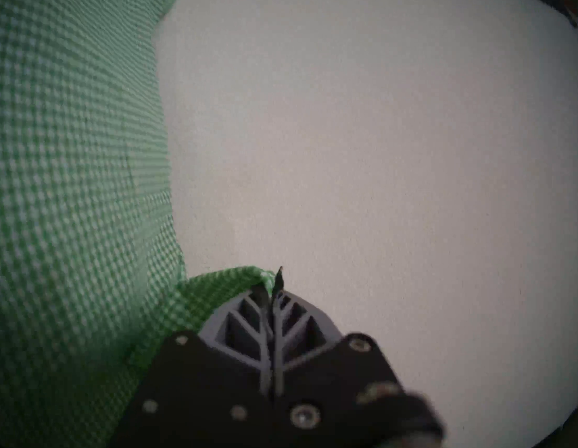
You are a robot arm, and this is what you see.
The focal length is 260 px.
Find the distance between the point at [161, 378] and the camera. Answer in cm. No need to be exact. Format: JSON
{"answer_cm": 6}
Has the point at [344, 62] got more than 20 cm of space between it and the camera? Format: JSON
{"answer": true}
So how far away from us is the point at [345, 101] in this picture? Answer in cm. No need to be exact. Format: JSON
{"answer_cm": 29}
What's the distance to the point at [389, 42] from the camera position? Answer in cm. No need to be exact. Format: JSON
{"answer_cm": 29}
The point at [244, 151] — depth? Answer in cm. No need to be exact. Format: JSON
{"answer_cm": 28}
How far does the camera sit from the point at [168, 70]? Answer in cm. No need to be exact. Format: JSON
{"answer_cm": 29}
